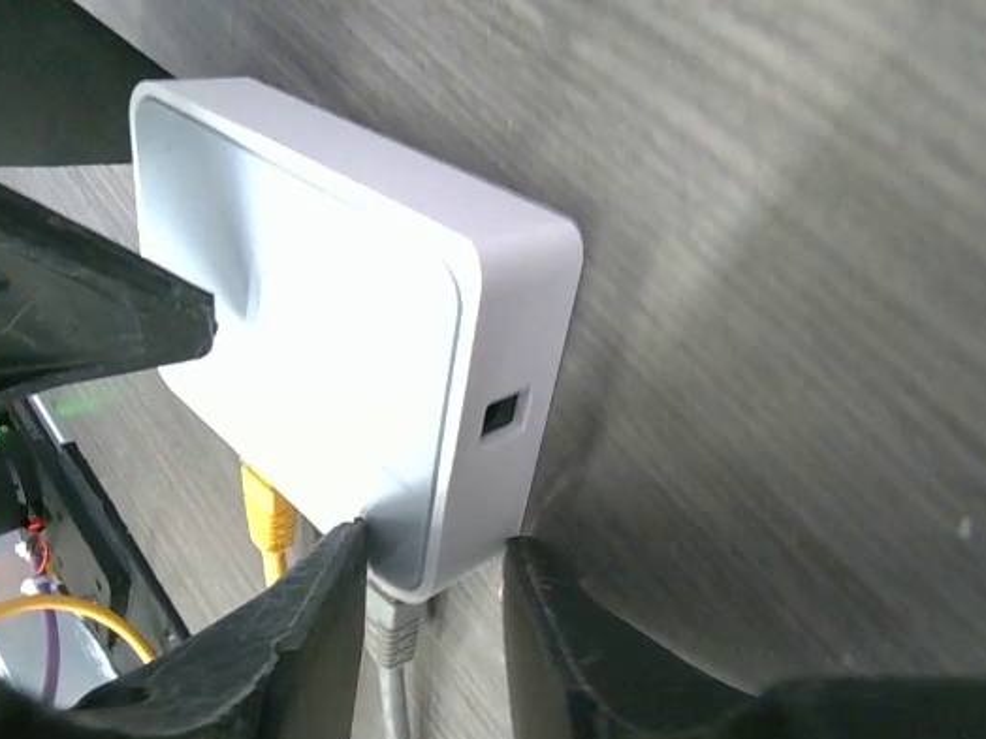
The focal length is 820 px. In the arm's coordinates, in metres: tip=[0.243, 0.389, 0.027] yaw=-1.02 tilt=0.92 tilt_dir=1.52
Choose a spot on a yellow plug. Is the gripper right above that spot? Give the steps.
Yellow plug: pixel (268, 534)
Where the gripper would land: (483, 522)
Gap right in the picture ~ -0.058 m
Gap up in the picture ~ -0.022 m
Picture right, in the arm's axes = (cos(yaw), sin(yaw)) = (cos(-1.02), sin(-1.02)) = (0.523, -0.852)
Picture up, in the arm's axes = (-sin(yaw), cos(yaw)) = (0.852, 0.523)
Move = gap right * picture right + gap up * picture up = -0.058 * (0.523, -0.852) + (-0.022) * (0.852, 0.523) = (-0.049, 0.038) m
New position = tip + move = (0.243, 0.389) + (-0.049, 0.038) = (0.194, 0.427) m
Length of the move = sqrt((-0.049)**2 + 0.038**2) = 0.062 m
Lined up (within 0.02 m)? 0.062 >= 0.02, so no
